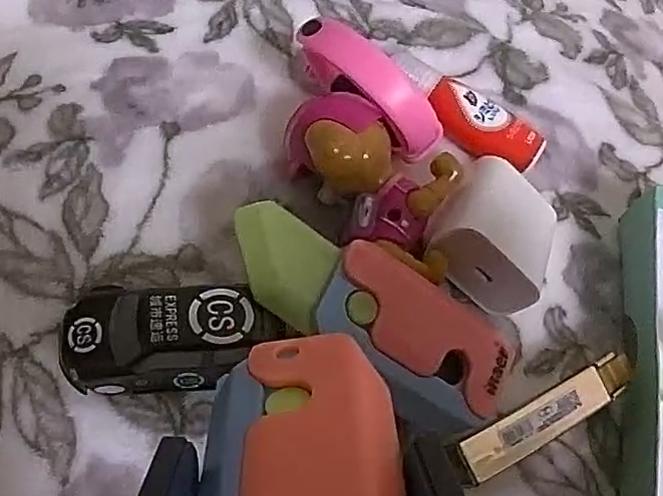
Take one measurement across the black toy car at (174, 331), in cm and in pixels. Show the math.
True span ~ 3.2 cm
Edge pixels: (174, 288), (174, 390)
Span in the image = 390 - 288 = 102 px
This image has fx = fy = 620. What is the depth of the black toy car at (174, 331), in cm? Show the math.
Distance = focal length * true span / span in the image = 620 * 3.2 / 102 = 19.5 cm
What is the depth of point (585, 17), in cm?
31.5
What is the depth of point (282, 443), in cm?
11.3
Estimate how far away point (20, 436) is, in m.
0.183
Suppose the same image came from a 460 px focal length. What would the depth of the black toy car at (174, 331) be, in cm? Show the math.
Distance = focal length * true span / span in the image = 460 * 3.2 / 102 = 14.4 cm
